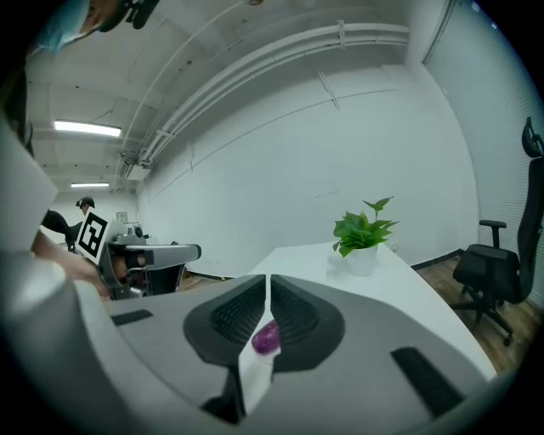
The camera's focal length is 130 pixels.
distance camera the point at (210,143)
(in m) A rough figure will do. 1.9 meters.
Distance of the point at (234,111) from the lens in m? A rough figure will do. 1.7 meters.
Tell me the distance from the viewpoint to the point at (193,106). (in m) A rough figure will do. 1.4 meters.
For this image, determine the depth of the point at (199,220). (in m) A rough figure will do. 2.2 meters.
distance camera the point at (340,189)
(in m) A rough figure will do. 1.2 meters.
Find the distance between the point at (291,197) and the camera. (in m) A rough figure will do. 1.4 meters.
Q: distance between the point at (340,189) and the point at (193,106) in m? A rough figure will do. 2.4 meters.
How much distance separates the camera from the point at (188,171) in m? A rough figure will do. 2.2 meters.
